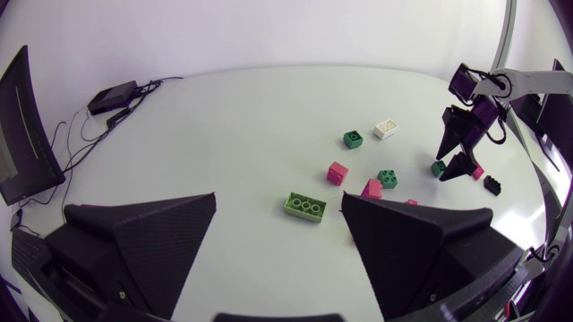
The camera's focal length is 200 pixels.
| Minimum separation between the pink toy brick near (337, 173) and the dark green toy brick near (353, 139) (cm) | 7.6 |
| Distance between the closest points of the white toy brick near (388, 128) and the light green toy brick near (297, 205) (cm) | 22.6 |
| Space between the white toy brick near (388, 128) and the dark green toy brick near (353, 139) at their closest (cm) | 5.2 |
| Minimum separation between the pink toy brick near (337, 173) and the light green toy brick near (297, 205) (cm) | 5.1 |
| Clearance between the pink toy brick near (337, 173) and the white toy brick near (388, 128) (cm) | 15.3 |
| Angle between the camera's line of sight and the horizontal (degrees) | 50 |
